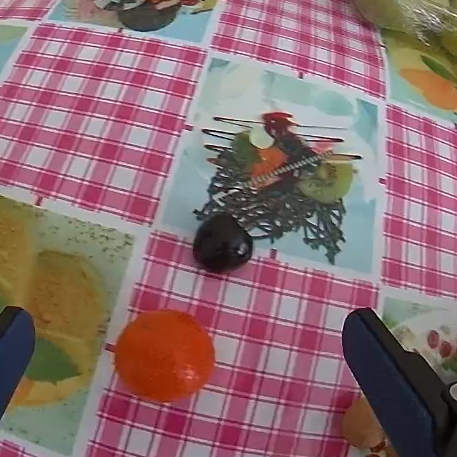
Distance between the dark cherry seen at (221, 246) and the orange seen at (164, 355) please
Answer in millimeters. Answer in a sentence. Measured point to point, the dark cherry seen at (221, 246) and the orange seen at (164, 355) are 55 millimeters apart.
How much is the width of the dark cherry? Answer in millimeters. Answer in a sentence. The dark cherry has a width of 26 millimeters.
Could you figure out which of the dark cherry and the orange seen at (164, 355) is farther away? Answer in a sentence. Between the dark cherry and the orange seen at (164, 355), the one lying at greater depth is the dark cherry.
